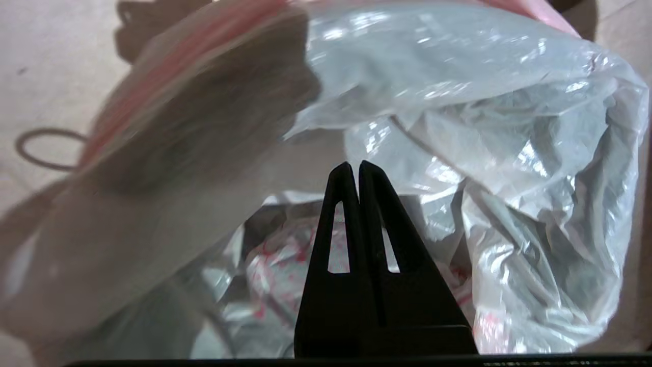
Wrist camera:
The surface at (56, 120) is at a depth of 32 centimeters.
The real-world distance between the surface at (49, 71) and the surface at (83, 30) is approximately 5 centimeters.
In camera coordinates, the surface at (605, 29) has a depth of 43 centimeters.
